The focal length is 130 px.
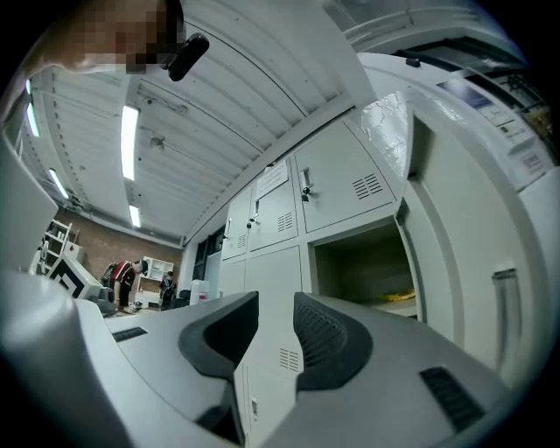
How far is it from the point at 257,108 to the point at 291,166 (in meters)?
1.23

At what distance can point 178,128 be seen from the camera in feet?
3.96

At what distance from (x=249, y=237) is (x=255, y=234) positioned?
0.163 ft

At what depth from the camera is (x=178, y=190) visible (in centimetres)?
223.2

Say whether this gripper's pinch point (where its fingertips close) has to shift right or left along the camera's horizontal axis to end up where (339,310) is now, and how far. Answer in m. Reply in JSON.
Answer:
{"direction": "right", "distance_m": 0.046}

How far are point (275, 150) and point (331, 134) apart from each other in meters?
1.25

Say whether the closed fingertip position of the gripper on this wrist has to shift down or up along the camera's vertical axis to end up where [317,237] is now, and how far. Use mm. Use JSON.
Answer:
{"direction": "up", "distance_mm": 26}

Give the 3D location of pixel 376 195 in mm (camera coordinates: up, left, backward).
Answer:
(84, -254, -286)

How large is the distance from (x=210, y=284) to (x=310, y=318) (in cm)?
217.4

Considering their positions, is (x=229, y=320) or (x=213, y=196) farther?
(x=213, y=196)

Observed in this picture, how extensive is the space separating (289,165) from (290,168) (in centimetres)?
2.6

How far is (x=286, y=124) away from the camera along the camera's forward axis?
134.8 cm

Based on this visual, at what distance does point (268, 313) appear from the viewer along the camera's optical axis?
0.41 metres

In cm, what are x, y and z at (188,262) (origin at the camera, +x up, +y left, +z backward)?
(-108.1, 276.0, -366.2)

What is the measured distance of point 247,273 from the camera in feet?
1.83

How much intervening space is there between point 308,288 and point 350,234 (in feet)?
0.61

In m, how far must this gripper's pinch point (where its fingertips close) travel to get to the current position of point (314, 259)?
0.30

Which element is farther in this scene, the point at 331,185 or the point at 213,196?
the point at 213,196

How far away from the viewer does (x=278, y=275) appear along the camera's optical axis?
0.43 metres

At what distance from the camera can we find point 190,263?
369.8 cm

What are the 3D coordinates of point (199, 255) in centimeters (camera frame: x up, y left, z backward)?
(-84.0, 234.2, -369.7)

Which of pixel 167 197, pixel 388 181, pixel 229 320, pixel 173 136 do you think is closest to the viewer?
pixel 229 320

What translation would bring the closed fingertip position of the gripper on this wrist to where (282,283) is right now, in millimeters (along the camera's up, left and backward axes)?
(-124, -25, -305)

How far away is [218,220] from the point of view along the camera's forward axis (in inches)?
111.66

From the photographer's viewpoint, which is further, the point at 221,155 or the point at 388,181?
the point at 221,155

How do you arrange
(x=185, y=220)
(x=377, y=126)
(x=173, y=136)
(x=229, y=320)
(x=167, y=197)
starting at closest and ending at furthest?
(x=229, y=320), (x=377, y=126), (x=173, y=136), (x=167, y=197), (x=185, y=220)

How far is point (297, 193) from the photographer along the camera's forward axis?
0.49 meters
